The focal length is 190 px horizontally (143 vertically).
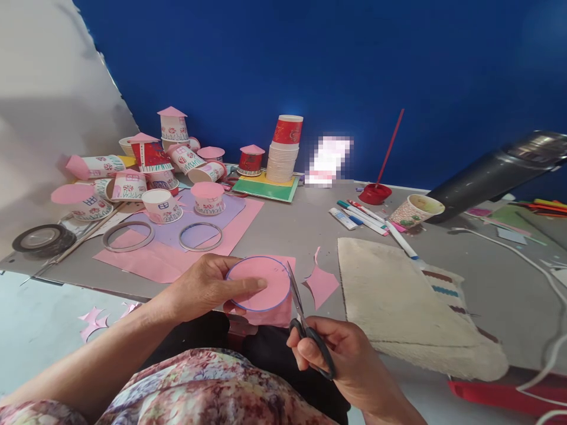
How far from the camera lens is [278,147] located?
461 mm

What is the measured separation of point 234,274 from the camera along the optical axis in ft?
0.688

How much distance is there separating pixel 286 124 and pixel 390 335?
0.515 meters

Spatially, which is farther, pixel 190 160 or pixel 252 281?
pixel 190 160

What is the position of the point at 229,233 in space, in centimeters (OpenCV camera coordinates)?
(-11.1, 5.7, 36.9)

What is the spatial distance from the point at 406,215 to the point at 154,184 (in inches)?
22.31

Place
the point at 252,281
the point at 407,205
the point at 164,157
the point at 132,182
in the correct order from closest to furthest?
the point at 252,281
the point at 132,182
the point at 164,157
the point at 407,205

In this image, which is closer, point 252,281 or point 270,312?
point 252,281

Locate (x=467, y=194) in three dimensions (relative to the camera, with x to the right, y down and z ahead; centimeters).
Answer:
(35.0, -4.6, 43.1)

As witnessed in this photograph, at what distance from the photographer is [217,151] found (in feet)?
1.598

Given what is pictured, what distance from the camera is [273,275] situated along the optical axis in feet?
0.715

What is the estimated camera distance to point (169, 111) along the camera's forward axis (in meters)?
0.392

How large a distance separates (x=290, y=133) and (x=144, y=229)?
409 mm

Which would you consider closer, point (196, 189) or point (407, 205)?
point (196, 189)

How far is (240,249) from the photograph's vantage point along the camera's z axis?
0.347 m

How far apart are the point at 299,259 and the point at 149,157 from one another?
40.5 cm

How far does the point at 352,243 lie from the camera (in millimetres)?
399

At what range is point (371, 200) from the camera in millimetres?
532

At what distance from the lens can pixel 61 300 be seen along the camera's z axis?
2.222 ft

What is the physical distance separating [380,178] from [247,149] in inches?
13.63

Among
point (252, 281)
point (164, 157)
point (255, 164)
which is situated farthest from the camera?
point (255, 164)

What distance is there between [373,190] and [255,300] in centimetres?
46.1

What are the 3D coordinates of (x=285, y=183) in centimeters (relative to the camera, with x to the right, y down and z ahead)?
(0.1, -10.7, 52.8)
